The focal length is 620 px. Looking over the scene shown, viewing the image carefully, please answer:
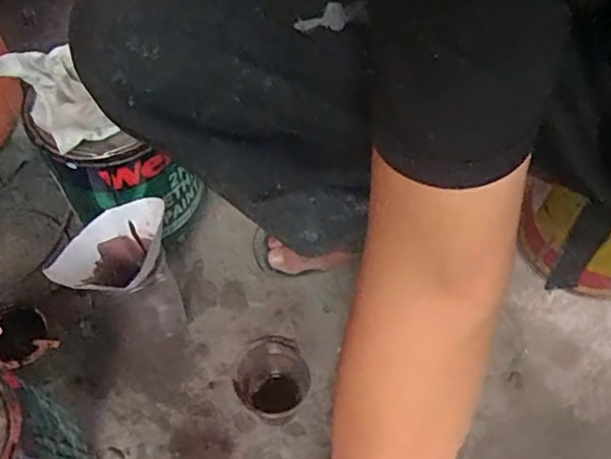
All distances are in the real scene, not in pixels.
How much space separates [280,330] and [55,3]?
2.269 feet

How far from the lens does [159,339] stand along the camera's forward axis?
2.295 ft

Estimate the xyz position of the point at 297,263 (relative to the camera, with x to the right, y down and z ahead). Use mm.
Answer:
(-11, 40, 728)

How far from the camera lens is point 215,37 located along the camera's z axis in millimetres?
343

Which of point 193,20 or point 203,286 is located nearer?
point 193,20

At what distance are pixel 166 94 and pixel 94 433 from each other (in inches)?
17.48

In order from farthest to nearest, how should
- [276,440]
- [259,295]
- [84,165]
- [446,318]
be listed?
1. [259,295]
2. [276,440]
3. [84,165]
4. [446,318]

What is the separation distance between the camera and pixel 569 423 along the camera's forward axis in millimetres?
659

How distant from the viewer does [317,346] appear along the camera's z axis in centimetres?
69.3

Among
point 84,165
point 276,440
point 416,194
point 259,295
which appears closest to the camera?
point 416,194

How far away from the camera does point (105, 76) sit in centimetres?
34.4

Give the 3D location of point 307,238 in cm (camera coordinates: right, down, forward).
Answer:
(0.1, 0.9, 64.1)

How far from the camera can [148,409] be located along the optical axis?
0.663 m

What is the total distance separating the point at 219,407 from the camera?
66.6 cm

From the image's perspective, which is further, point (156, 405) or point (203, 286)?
point (203, 286)

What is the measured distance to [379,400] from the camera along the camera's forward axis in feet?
1.121

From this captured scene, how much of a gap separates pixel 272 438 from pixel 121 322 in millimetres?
217

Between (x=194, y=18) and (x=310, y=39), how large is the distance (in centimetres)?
6.8

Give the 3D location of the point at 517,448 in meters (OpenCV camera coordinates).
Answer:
(0.215, 0.223, 0.653)

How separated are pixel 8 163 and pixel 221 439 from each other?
0.465m

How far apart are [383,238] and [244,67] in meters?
0.130

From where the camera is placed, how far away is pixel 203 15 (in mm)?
340

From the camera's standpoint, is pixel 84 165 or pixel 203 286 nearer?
pixel 84 165
